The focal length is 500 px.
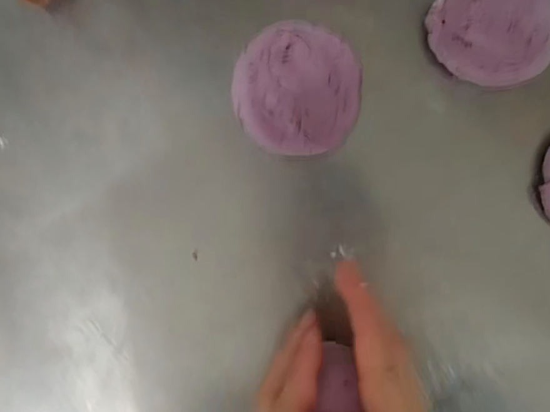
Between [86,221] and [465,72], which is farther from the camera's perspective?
[86,221]

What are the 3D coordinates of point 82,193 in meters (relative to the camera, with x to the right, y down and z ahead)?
(-0.120, -0.008, 0.313)

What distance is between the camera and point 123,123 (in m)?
0.311

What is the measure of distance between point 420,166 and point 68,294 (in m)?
0.249

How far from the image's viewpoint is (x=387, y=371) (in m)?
0.238

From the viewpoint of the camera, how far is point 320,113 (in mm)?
294

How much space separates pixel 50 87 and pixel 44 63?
15 mm

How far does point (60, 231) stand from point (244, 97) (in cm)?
14.3

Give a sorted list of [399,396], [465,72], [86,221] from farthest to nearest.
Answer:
[86,221], [465,72], [399,396]

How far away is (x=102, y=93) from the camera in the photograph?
0.307m

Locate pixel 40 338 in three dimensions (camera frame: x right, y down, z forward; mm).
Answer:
(-147, 83, 315)

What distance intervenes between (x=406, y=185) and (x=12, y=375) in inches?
11.47

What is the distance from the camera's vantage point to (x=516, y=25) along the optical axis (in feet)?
0.933

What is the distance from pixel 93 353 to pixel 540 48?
323 mm

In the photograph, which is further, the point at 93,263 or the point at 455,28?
the point at 93,263

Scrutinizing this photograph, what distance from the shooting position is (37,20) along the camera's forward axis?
30.9 centimetres

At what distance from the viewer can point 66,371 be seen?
31.5 centimetres

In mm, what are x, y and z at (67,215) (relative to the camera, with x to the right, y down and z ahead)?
(-130, 6, 314)

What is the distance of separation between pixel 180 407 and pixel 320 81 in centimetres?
22.1

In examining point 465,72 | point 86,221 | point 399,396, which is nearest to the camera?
point 399,396

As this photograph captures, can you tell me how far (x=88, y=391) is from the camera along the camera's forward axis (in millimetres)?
316

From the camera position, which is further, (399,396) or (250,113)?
(250,113)

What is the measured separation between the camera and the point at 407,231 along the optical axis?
365 mm
